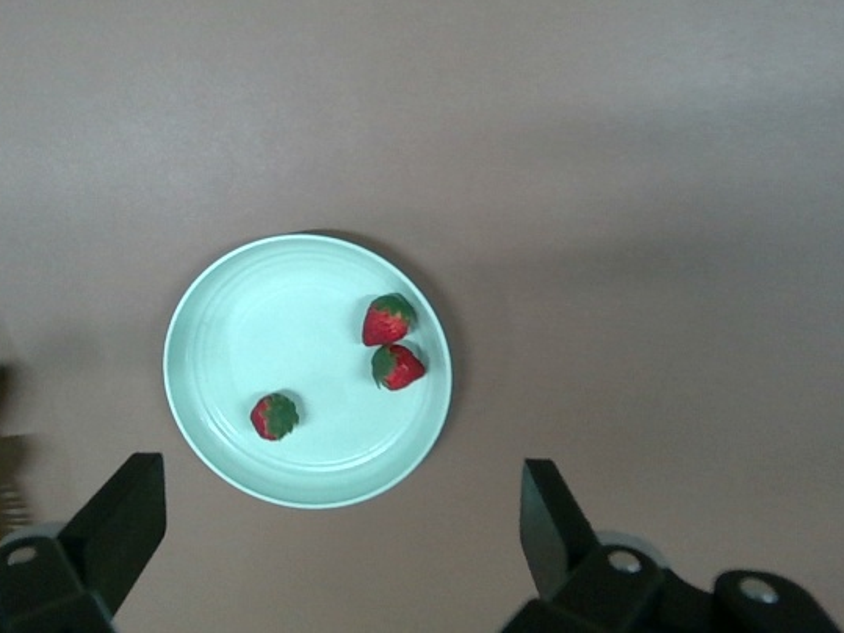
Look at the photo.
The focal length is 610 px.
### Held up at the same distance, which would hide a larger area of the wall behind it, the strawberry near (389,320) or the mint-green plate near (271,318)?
The mint-green plate

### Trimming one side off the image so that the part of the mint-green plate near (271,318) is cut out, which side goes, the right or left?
Left

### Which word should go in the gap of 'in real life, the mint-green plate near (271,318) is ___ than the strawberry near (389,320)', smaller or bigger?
Bigger

